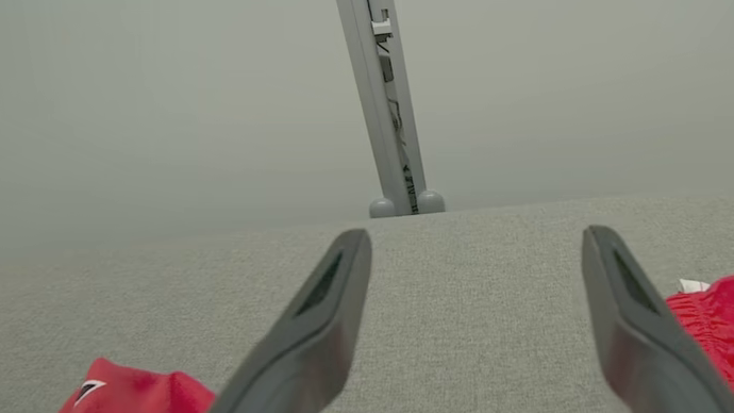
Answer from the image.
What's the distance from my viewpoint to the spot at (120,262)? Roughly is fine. 50cm
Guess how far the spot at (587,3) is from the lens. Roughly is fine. 59cm
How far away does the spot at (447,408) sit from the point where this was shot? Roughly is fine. 27cm
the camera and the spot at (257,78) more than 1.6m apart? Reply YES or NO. NO
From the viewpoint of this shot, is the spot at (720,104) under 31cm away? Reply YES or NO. NO
